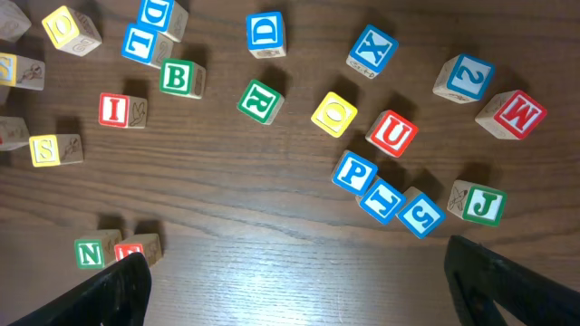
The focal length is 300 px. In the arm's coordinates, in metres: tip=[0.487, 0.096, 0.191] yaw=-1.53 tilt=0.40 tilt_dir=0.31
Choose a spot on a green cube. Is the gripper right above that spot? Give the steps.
Green cube: pixel (260, 103)
Spot straight below the gripper: (310, 188)
Error right in the picture: about -0.043 m
Error up in the picture: about 0.078 m
Picture right, in the arm's axes = (cos(yaw), sin(yaw)) = (cos(-1.53), sin(-1.53)) = (0.041, -0.999)
Picture up, in the arm's axes = (-sin(yaw), cos(yaw)) = (0.999, 0.041)
Move = error right * picture right + error up * picture up = -0.043 * (0.041, -0.999) + 0.078 * (0.999, 0.041) = (0.076, 0.046) m
Goal = tip + move = (0.487, 0.096) + (0.076, 0.046) = (0.563, 0.142) m
Distance to move = sqrt(0.076^2 + 0.046^2) = 0.089 m
Lined up (within 0.02 m)? 0.089 >= 0.02, so no
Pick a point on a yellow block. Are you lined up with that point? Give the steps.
Yellow block: pixel (335, 113)
Spot straight below the gripper: (310, 188)
Error right in the picture: about 0.022 m
Error up in the picture: about 0.068 m
Picture right, in the arm's axes = (cos(yaw), sin(yaw)) = (cos(-1.53), sin(-1.53)) = (0.041, -0.999)
Picture up, in the arm's axes = (-sin(yaw), cos(yaw)) = (0.999, 0.041)
Move = error right * picture right + error up * picture up = 0.022 * (0.041, -0.999) + 0.068 * (0.999, 0.041) = (0.069, -0.019) m
Goal = tip + move = (0.487, 0.096) + (0.069, -0.019) = (0.556, 0.077) m
Distance to move = sqrt(0.069^2 + (-0.019)^2) = 0.072 m
Lined up (within 0.02 m)? 0.072 >= 0.02, so no
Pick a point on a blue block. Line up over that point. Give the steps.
Blue block: pixel (375, 46)
Spot straight below the gripper: (310, 188)
Error right in the picture: about 0.053 m
Error up in the picture: about 0.123 m
Picture right, in the arm's axes = (cos(yaw), sin(yaw)) = (cos(-1.53), sin(-1.53)) = (0.041, -0.999)
Picture up, in the arm's axes = (-sin(yaw), cos(yaw)) = (0.999, 0.041)
Move = error right * picture right + error up * picture up = 0.053 * (0.041, -0.999) + 0.123 * (0.999, 0.041) = (0.125, -0.048) m
Goal = tip + move = (0.487, 0.096) + (0.125, -0.048) = (0.612, 0.048) m
Distance to move = sqrt(0.125^2 + (-0.048)^2) = 0.134 m
Lined up already (within 0.02 m)? 0.134 >= 0.02, so no
